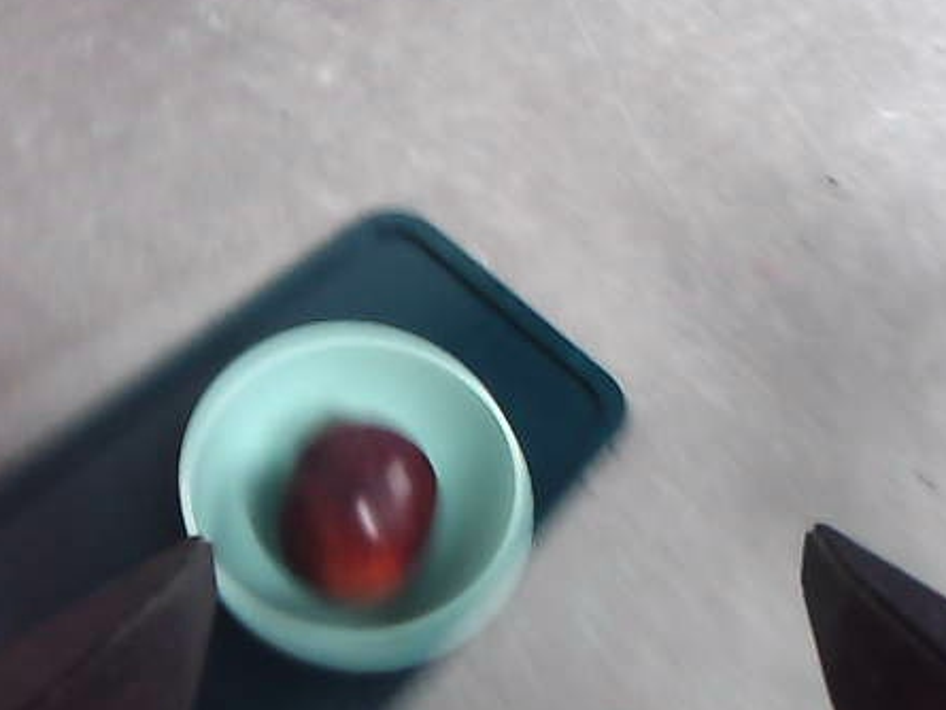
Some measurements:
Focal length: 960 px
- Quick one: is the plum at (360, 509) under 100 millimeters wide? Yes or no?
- Yes
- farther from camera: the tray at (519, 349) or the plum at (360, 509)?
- The tray
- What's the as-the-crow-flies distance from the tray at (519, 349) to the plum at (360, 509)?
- Approx. 138 millimeters
